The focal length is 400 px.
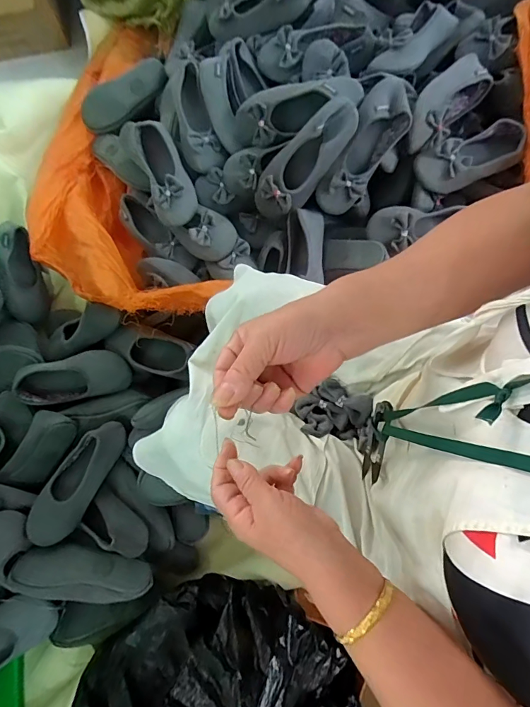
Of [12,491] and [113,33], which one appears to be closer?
[12,491]

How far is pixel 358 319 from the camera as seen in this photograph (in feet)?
1.026

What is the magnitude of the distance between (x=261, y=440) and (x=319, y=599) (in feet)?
0.602

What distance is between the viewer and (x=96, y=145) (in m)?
1.063

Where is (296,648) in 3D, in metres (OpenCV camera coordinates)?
(0.047, 0.443, 0.597)

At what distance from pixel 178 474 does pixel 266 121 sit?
0.677 m

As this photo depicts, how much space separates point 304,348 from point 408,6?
119.4 cm

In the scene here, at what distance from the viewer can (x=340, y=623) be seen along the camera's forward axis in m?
0.300

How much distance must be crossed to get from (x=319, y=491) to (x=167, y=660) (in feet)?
1.503

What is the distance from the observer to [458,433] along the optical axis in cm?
29.0

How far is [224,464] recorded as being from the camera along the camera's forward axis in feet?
1.245

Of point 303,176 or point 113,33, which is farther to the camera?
point 113,33

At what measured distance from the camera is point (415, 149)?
800 mm

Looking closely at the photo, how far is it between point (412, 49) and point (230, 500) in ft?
3.030

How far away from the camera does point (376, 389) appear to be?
1.642 ft

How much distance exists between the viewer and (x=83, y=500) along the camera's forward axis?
742 millimetres

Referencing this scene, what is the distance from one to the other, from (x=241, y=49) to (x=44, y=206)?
0.581m

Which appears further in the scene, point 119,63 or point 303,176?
point 119,63

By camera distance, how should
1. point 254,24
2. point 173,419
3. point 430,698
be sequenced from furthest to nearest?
point 254,24, point 173,419, point 430,698

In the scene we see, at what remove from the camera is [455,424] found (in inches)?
11.74

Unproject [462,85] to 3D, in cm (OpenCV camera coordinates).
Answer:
(39.4, -53.3, 79.3)

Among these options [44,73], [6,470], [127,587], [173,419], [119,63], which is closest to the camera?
[173,419]

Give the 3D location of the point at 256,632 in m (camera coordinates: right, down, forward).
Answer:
(-0.013, 0.416, 0.594)
